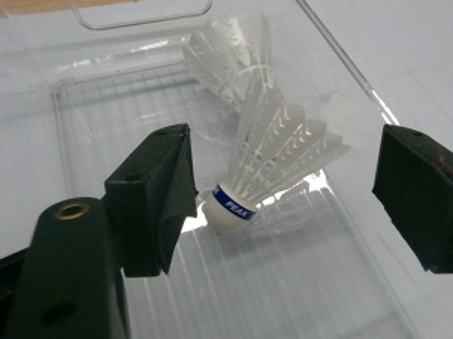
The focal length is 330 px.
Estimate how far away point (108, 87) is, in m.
0.233
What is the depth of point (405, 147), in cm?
9.3
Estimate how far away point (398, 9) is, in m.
0.329
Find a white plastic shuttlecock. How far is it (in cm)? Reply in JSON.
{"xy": [227, 48], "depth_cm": 19.2}
